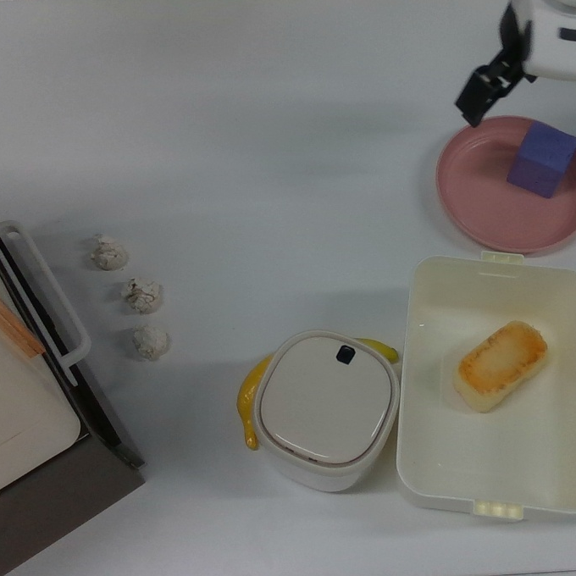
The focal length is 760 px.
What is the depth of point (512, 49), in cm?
71.5
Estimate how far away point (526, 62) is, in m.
0.647
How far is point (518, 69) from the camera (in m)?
0.749
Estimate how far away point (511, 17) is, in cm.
69.7
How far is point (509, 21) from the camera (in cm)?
70.1
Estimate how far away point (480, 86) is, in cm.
73.7
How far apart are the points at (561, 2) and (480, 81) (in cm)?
12.5
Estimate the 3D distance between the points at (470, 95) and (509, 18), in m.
0.085
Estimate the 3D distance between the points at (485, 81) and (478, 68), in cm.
1.5
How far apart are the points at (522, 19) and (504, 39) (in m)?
0.060
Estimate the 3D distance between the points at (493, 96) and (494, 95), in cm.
0.2
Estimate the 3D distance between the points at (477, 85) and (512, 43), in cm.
5.1
